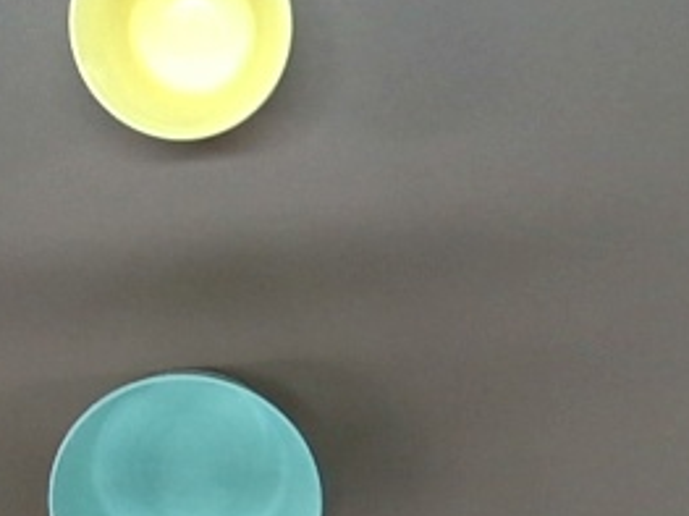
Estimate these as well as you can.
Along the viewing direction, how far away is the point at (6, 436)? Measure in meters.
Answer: 0.460
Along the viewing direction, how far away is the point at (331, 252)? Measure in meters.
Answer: 0.459
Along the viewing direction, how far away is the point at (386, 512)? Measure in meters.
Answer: 0.487
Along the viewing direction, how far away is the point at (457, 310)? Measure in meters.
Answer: 0.470
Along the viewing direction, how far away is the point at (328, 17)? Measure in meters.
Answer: 0.439
